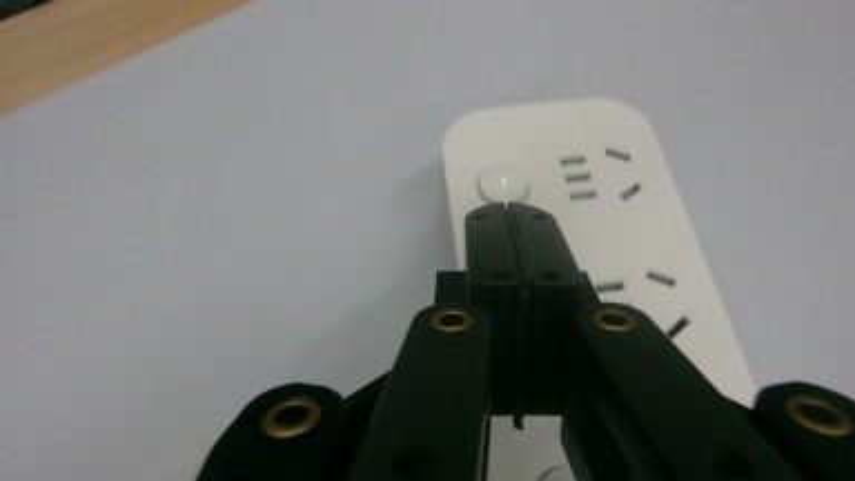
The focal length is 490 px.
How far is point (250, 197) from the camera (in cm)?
17.9
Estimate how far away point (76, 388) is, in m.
0.147
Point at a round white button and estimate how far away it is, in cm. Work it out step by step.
Location: (506, 181)
Edge pixels: (477, 182), (528, 182)
Span in pixels = 528 - 477 = 51 px
Physical span: about 1.5 cm
Distance = focal length * physical span / span in pixels = 490 * 1.5 / 51 = 14.4 cm
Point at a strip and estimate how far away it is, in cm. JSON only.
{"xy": [633, 223], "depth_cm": 14.0}
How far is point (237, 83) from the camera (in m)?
0.209
